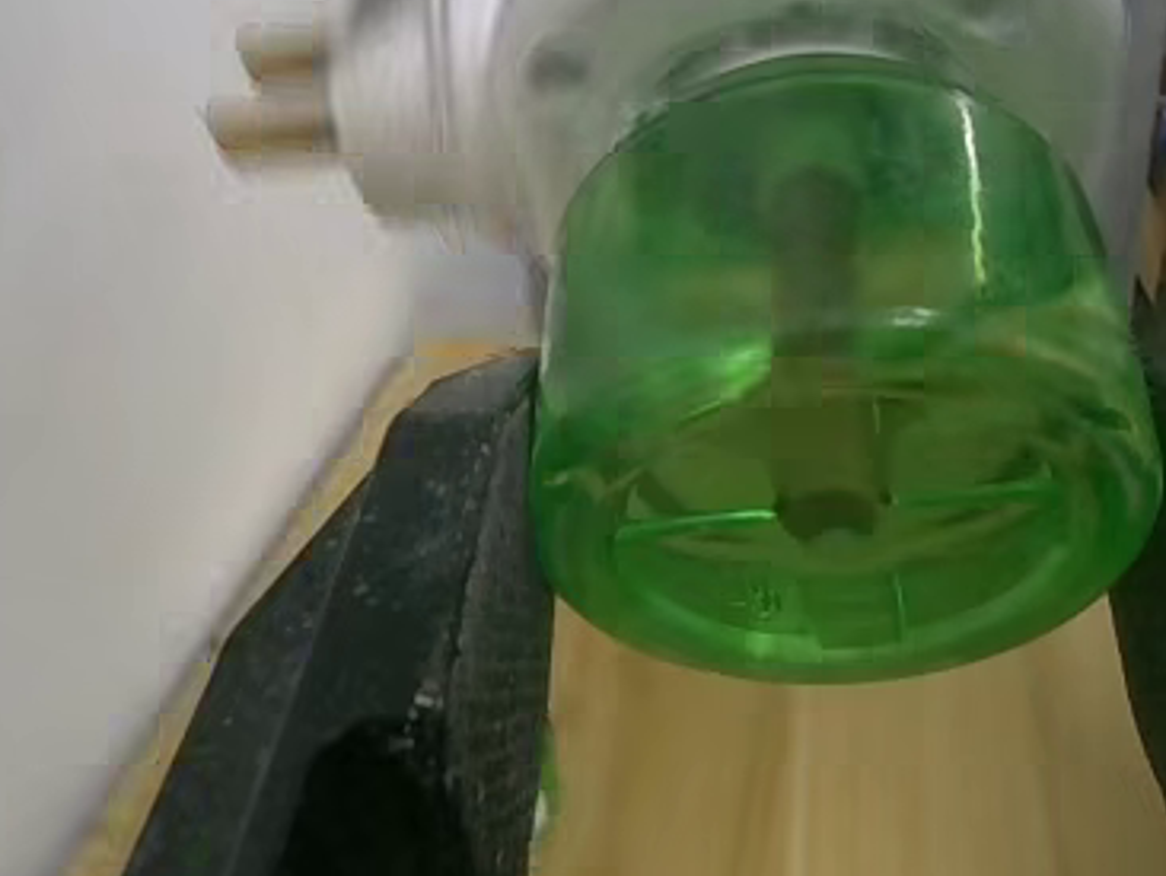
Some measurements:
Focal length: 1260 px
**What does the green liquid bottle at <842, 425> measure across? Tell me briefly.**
roughly 3.6 cm

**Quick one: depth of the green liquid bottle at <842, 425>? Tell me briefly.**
About 7.3 cm from the camera.

